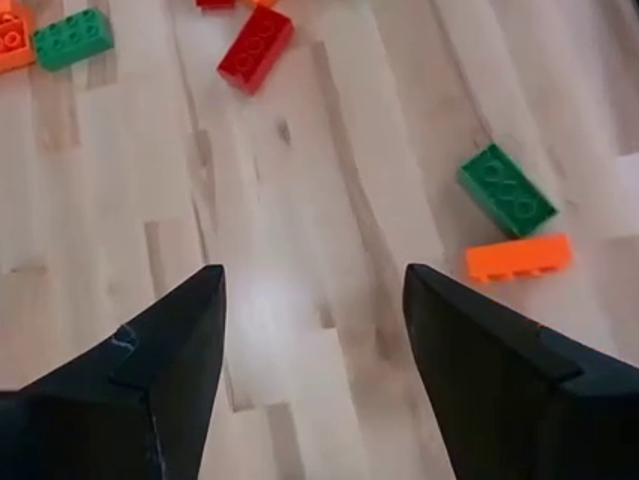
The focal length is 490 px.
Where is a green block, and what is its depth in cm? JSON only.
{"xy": [507, 186], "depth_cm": 33.2}
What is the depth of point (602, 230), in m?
0.335
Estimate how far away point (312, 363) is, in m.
0.351
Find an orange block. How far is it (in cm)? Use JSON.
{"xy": [519, 257], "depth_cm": 31.1}
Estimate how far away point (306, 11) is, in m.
0.406
